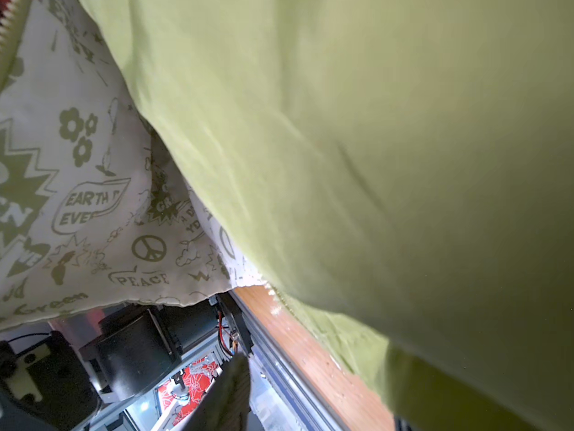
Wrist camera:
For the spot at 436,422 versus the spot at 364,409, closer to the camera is the spot at 436,422.
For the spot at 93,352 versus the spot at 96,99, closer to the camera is the spot at 96,99.
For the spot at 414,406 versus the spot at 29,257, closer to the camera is the spot at 414,406.
